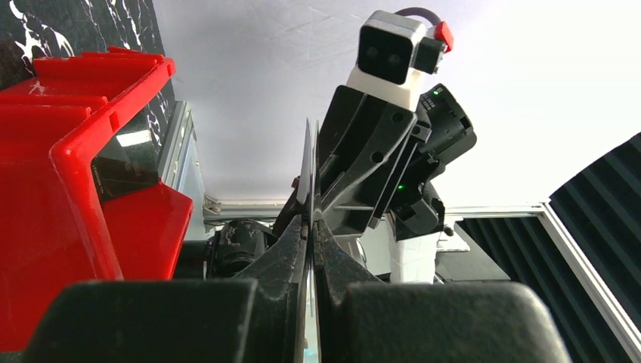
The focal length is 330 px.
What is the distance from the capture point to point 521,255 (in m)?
2.52

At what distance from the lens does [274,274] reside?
3.20 inches

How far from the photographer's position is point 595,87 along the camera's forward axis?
592 millimetres

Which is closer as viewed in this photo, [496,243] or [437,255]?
[437,255]

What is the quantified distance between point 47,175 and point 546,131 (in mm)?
815

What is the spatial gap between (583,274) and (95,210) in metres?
1.02

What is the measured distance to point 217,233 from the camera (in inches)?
17.24

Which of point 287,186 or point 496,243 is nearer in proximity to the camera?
point 287,186

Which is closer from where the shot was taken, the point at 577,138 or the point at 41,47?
the point at 41,47

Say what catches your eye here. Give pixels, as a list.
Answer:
- card (308, 166)

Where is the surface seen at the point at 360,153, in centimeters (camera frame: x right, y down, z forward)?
(3.2, -2.1, 22.3)

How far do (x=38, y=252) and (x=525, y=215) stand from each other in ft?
3.42

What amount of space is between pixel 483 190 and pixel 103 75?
85.8 cm

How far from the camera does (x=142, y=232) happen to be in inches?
9.02

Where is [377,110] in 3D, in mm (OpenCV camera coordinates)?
(47, -56, 243)

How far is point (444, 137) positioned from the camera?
0.993 feet

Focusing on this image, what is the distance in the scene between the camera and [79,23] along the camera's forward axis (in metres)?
0.24

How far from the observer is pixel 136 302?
0.106ft
